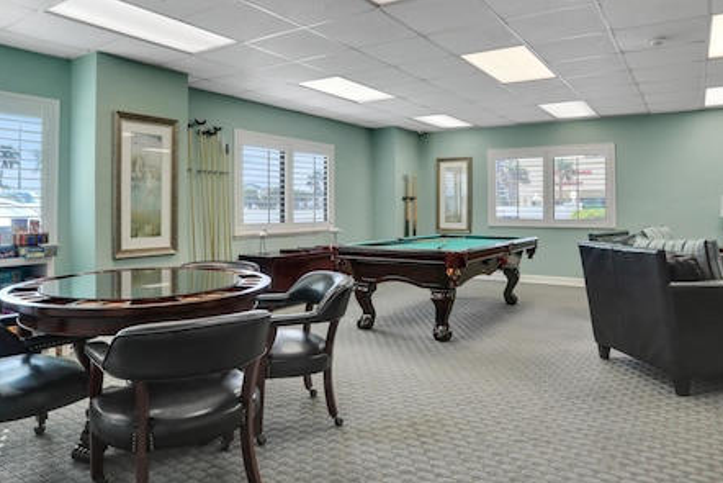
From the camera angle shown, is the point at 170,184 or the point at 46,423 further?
the point at 170,184

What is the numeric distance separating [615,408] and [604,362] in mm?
997

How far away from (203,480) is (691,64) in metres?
5.37

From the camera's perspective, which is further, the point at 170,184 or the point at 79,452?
the point at 170,184

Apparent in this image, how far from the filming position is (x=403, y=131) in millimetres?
9149

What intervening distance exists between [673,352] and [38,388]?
12.0ft

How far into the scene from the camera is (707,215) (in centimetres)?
737

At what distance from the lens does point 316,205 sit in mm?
8052

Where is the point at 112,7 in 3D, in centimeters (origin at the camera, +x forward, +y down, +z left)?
(383, -167, 178)

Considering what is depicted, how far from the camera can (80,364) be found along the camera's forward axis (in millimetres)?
3002

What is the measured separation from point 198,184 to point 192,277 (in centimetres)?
324

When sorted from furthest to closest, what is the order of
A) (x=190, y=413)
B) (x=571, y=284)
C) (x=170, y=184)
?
(x=571, y=284)
(x=170, y=184)
(x=190, y=413)

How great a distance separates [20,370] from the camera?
268 cm

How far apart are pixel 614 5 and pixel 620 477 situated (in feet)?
9.72

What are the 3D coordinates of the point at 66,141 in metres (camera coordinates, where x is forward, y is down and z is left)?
(4.96, -0.91, 2.67)

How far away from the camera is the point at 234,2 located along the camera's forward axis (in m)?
3.62

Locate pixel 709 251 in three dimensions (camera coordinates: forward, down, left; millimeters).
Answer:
(3825, 66, -2485)

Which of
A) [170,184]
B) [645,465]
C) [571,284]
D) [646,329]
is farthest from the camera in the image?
[571,284]

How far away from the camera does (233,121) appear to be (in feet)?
22.0

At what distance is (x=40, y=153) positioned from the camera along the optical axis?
4.84 meters

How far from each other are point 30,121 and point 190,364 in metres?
3.75

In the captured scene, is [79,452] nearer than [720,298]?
Yes

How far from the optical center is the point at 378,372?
4.14m
